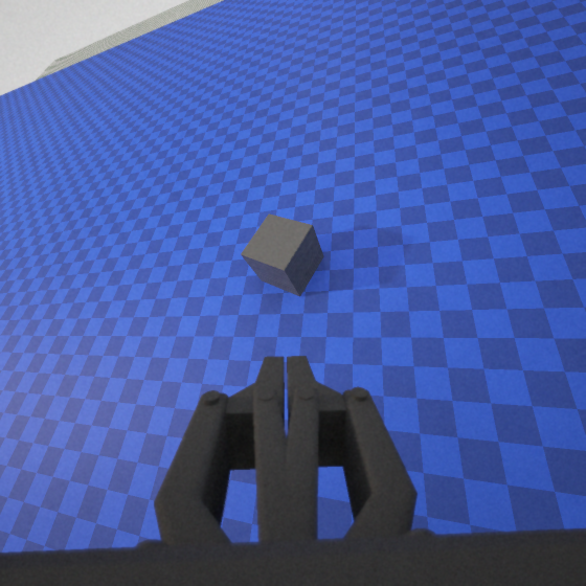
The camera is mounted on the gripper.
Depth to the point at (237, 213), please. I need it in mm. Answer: 284 millimeters.
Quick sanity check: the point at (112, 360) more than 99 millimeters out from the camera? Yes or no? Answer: Yes
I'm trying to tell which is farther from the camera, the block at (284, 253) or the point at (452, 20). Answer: The point at (452, 20) lies farther out.
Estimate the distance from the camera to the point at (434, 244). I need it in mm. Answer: 203 millimeters or so.
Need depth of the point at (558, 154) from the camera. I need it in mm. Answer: Around 207 millimeters.
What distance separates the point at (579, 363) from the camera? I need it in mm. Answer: Maybe 146 millimeters.
